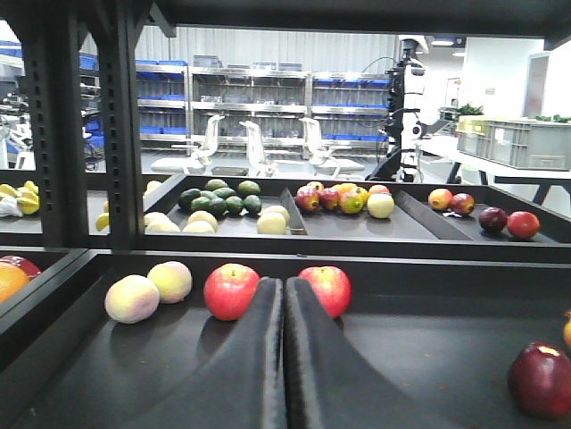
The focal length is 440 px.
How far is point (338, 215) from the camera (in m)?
1.40
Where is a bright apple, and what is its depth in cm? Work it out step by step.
Pixel: (230, 285)
Endpoints: (215, 316), (241, 265)
Size in the image = sqrt((241 - 215)**2 + (316 - 265)**2) = 57 px
True size ~ 9.2 cm
Depth = focal length * true size / size in the image = 440 * 9.2 / 57 = 71.0 cm
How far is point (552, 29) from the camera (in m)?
1.18
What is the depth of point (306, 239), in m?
0.95
